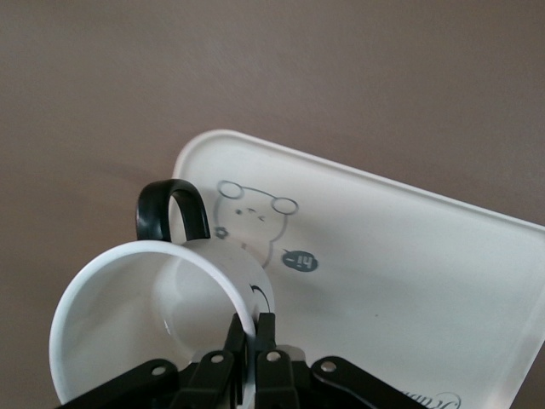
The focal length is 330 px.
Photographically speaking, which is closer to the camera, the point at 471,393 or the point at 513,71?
the point at 513,71

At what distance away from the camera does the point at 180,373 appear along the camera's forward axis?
0.379 feet

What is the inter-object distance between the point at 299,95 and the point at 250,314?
0.154 metres

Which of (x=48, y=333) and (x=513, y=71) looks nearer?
(x=513, y=71)

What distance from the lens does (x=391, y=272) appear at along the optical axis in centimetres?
25.5

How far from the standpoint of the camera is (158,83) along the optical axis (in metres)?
0.227

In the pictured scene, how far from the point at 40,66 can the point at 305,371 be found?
255mm

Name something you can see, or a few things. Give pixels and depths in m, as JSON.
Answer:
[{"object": "cup", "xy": [145, 329], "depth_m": 0.191}]

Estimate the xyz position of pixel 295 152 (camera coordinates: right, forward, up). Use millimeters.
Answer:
(14, 233, 40)

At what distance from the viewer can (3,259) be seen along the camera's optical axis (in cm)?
25.2

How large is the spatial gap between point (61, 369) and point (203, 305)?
3.04 inches

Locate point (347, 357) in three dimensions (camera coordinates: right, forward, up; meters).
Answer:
(0.059, 0.269, -0.122)

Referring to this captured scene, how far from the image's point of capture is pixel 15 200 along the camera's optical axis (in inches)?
9.56

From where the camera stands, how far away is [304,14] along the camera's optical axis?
219 millimetres

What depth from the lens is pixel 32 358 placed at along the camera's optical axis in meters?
0.269

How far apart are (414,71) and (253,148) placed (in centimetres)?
12.4

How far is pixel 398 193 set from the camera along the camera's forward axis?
243 millimetres

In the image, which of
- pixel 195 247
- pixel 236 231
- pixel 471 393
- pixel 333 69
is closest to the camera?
pixel 195 247
